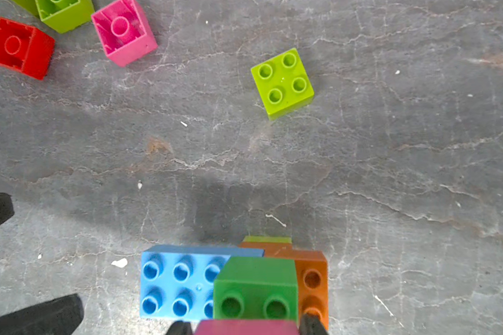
### How much jaw opening does the green brick seen at 281,79 require? A rough figure will do.
Side to side, the width of the green brick seen at 281,79 is about 3 cm.

### hey which is further back, the blue brick seen at 179,269 or the pink brick seen at 122,26
For the blue brick seen at 179,269 versus the pink brick seen at 122,26, the deeper object is the pink brick.

### How far does the green brick seen at 281,79 lie from the point of view of this shot? A rough figure will do.
From the viewpoint of this photo, the green brick seen at 281,79 is 19 cm away.

